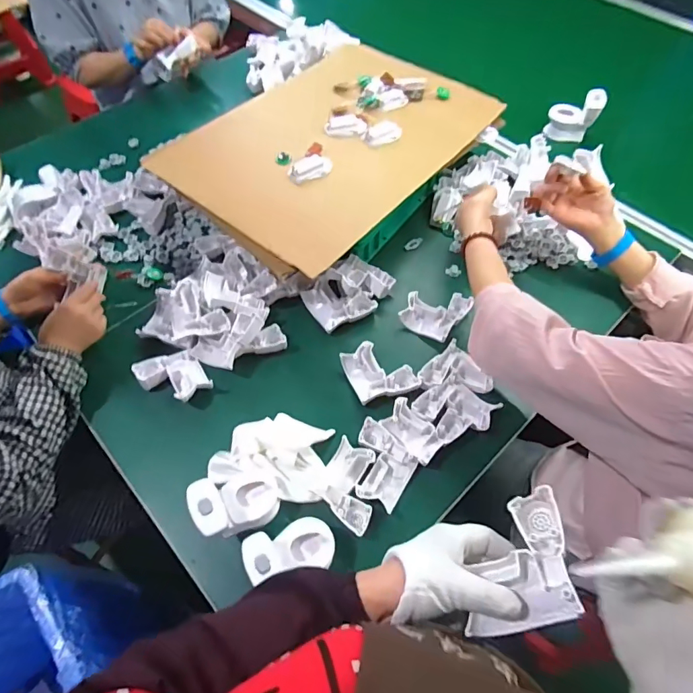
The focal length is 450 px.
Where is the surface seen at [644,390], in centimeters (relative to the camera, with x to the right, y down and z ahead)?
(31.2, 4.6, 47.2)

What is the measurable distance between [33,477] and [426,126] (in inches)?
36.60

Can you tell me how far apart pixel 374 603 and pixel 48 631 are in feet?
1.509

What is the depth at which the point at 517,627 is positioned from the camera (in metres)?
0.359

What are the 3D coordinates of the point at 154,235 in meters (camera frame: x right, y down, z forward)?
(-0.367, -0.212, 0.863)

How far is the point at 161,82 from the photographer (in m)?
1.175

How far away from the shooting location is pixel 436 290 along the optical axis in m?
0.857

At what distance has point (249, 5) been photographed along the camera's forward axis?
3.977ft

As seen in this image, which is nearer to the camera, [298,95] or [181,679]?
[181,679]

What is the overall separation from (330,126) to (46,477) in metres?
0.760

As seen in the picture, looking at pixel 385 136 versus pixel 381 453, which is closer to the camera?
pixel 381 453

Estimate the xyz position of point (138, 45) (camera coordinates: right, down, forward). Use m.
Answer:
(-0.477, -0.690, 1.035)

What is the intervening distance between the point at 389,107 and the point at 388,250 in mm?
306

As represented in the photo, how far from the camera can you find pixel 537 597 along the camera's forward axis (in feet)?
1.186

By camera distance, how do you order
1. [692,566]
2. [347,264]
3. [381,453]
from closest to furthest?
[692,566] < [381,453] < [347,264]

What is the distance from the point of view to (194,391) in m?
0.696

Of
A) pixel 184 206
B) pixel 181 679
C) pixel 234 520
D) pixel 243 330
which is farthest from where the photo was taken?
pixel 184 206

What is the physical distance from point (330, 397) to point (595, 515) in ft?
1.370

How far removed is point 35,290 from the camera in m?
0.762

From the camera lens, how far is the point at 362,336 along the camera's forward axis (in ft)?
2.590

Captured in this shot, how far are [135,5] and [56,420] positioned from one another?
3.311ft

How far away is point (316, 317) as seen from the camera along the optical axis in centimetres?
78.8

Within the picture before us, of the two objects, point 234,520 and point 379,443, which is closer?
point 234,520
